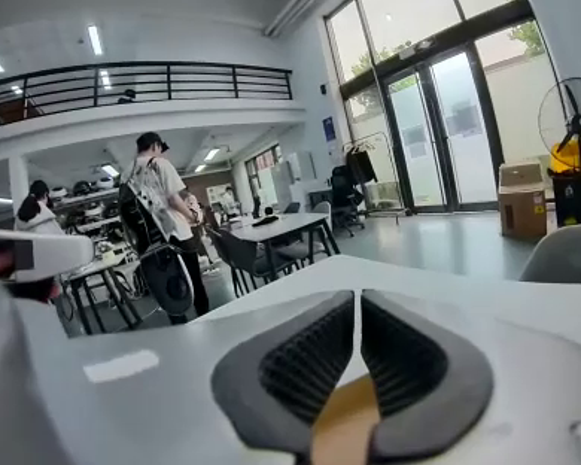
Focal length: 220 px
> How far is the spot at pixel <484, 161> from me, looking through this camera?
approx. 2.24 m
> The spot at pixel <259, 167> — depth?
approx. 6.08 m
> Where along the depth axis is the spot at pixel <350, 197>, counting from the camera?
approx. 3.61 m
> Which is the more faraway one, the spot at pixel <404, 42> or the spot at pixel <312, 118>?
the spot at pixel <312, 118>
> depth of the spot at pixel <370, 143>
approx. 3.68 m
